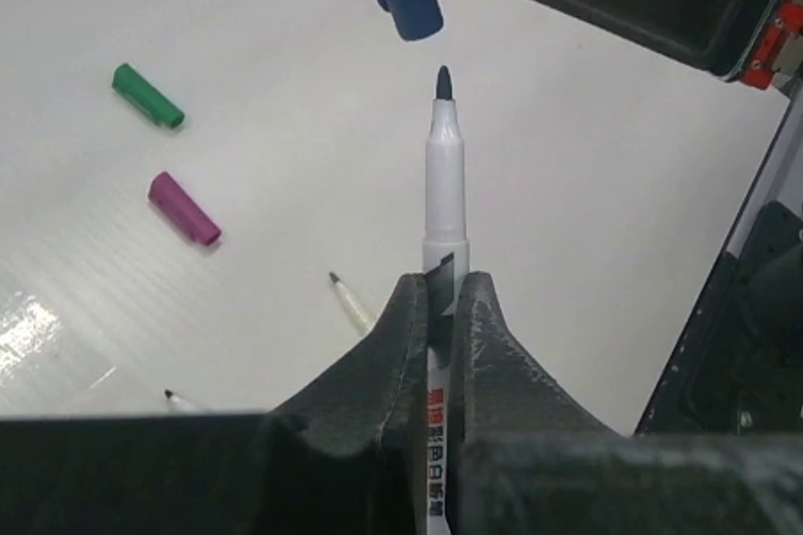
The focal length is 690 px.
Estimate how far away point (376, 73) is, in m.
0.438
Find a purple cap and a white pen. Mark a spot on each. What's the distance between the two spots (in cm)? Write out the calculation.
Purple cap: pixel (165, 192), depth ≈ 33.1 cm
White pen: pixel (445, 206), depth ≈ 14.1 cm
Gap across the image ≈ 14.7 cm
Depth gap = 33.1 - 14.1 = 19.0 cm
Distance = √(gap across the image² + depth gap²) = √(14.7² + 19.0²) = 24.0 cm
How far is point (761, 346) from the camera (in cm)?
42.7
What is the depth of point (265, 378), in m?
0.312
